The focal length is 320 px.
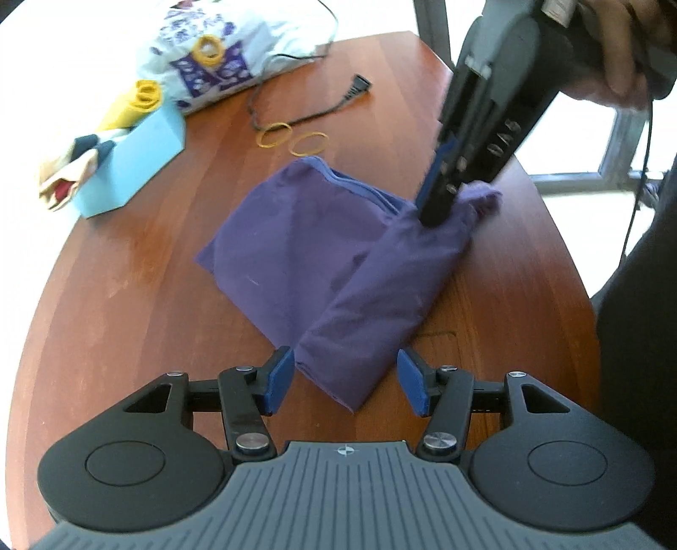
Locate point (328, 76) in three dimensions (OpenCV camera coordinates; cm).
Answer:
(-3.2, -33.4, 46.2)

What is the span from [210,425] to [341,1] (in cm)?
80.4

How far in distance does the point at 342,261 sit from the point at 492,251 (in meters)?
0.110

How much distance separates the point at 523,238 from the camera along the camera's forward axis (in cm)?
21.6

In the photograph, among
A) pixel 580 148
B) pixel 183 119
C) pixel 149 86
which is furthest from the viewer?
pixel 580 148

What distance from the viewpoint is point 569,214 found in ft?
3.601

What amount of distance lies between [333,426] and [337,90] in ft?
1.436

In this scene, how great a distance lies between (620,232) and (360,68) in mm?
1278

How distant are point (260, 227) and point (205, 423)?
6.10 inches

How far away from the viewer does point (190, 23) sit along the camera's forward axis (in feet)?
1.112

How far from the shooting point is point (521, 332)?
179mm

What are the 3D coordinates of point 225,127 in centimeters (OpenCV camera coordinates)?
(-19.0, -22.9, 43.2)

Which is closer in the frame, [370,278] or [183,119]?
[370,278]

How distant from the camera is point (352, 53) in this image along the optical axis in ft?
1.723

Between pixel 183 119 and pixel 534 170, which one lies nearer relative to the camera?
pixel 183 119

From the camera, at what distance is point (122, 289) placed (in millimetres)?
280

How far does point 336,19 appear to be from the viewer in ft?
1.795

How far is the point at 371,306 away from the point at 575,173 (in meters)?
1.401

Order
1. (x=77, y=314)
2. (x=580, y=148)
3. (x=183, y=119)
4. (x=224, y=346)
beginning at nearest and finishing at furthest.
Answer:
(x=224, y=346) < (x=77, y=314) < (x=183, y=119) < (x=580, y=148)

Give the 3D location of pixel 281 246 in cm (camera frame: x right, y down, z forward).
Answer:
(-5.0, -2.2, 23.5)

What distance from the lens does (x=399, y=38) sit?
548 millimetres

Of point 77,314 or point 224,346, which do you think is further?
point 77,314

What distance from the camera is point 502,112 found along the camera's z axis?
0.105 meters
